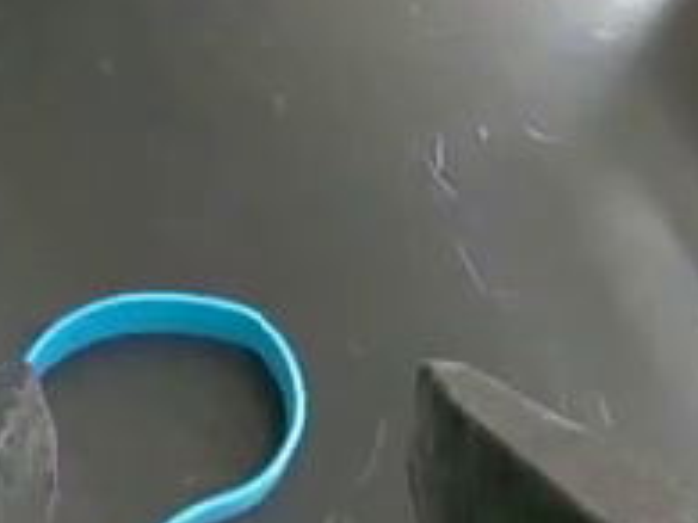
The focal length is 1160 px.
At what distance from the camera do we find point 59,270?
10.70 inches

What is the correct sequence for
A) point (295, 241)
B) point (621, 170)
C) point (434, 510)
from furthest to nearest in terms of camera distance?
1. point (621, 170)
2. point (295, 241)
3. point (434, 510)

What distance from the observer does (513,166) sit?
1.043 ft

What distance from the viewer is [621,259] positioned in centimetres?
31.2

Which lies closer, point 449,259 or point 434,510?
point 434,510

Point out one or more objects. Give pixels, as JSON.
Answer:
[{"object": "blue band", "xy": [166, 449]}]

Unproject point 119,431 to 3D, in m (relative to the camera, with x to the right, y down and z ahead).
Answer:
(-0.052, 0.038, 0.258)

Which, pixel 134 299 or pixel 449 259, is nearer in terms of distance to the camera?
pixel 134 299

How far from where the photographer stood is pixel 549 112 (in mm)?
329

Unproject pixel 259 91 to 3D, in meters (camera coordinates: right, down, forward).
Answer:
(-0.024, -0.045, 0.310)

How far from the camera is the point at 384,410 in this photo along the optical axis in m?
0.277

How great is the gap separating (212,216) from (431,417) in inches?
7.37

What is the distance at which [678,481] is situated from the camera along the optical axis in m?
0.287

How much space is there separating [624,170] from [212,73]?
0.112 meters

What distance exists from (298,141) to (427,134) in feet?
0.116

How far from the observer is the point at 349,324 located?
0.933ft

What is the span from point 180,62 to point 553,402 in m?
0.127

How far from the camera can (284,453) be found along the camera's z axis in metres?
0.252
